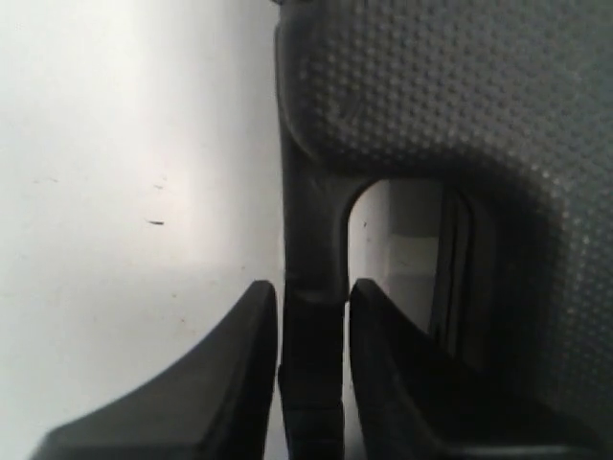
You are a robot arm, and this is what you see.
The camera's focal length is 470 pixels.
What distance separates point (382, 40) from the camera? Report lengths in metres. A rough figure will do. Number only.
0.07
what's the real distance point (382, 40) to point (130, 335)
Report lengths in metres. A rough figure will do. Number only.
0.12
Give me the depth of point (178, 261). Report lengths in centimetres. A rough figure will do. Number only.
14
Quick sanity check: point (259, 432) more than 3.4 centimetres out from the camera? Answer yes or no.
yes
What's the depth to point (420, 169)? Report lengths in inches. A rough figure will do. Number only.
3
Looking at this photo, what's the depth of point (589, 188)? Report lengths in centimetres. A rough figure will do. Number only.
7
